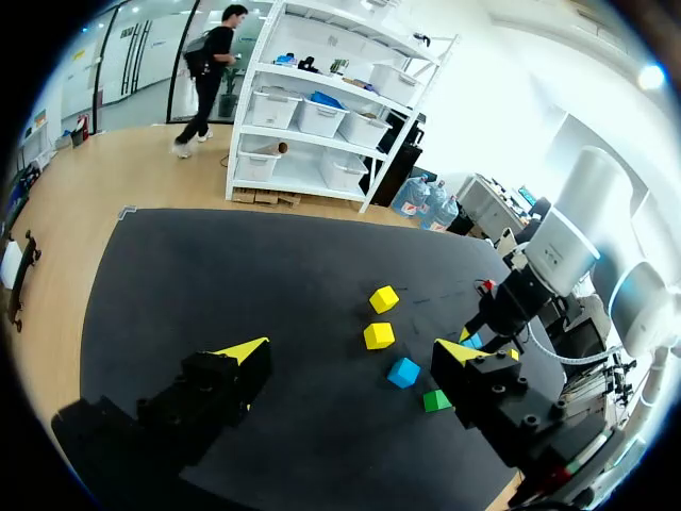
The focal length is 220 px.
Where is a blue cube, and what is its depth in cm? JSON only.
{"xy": [402, 375], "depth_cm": 26.4}
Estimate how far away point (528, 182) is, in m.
2.296
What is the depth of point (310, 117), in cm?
115.2
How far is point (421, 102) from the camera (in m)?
1.203
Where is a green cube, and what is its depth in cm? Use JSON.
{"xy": [436, 401], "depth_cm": 25.1}
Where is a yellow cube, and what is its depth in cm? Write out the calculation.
Pixel: (379, 338)
Edge pixels: (364, 335), (393, 335)
Apparent size = 393 − 364 = 29 px
True size ≈ 4.1 cm
Depth = focal length × true size / apparent size = 220 × 4.1 / 29 = 31.1 cm
